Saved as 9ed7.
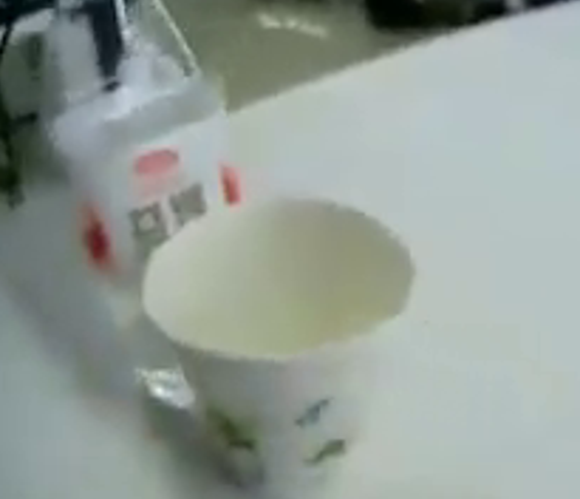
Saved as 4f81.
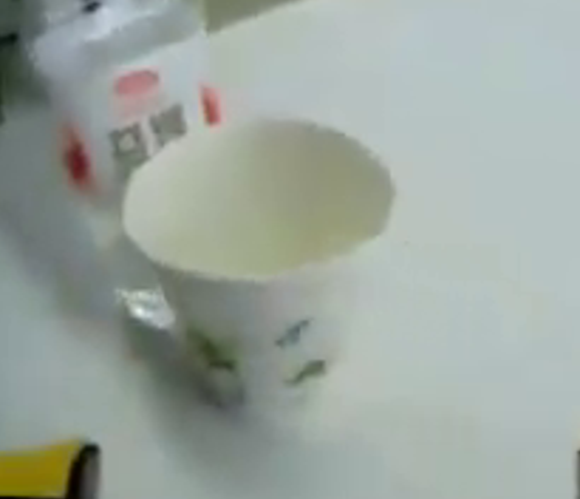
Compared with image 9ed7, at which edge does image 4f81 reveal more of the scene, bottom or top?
bottom
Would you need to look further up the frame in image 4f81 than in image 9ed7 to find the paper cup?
yes
